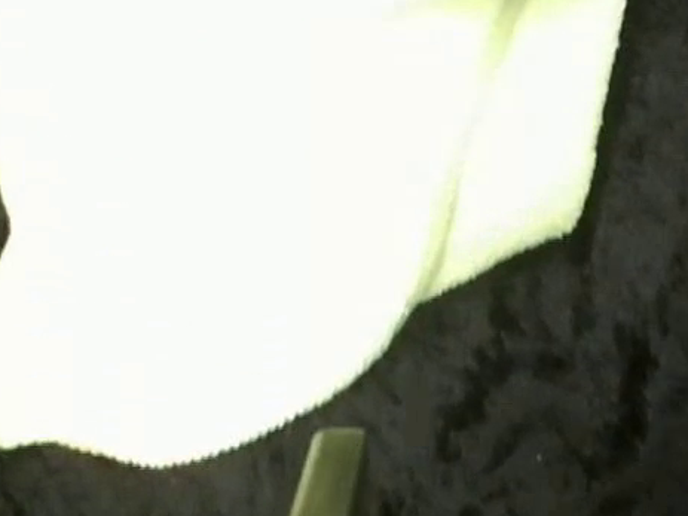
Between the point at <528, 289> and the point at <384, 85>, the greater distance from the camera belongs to the point at <528, 289>.
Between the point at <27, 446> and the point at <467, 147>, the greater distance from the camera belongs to the point at <27, 446>.
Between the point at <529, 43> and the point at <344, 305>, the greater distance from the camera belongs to the point at <344, 305>.
